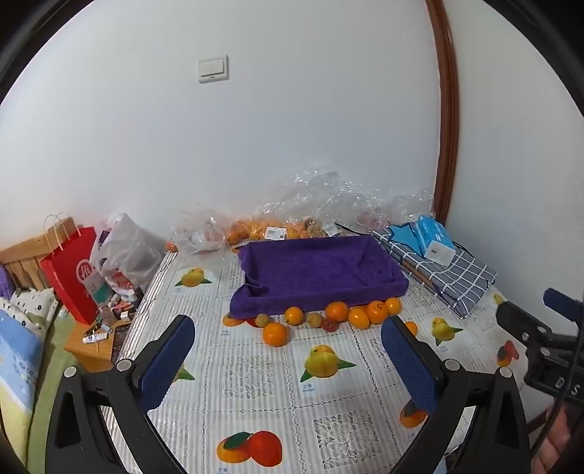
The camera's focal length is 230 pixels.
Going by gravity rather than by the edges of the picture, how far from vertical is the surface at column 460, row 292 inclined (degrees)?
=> 79 degrees
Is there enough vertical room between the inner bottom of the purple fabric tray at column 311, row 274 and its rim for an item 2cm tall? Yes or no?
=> yes
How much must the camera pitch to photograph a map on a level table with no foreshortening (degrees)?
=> 62 degrees
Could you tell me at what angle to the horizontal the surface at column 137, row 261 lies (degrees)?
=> 85 degrees
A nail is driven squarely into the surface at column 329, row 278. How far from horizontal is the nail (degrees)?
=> 88 degrees
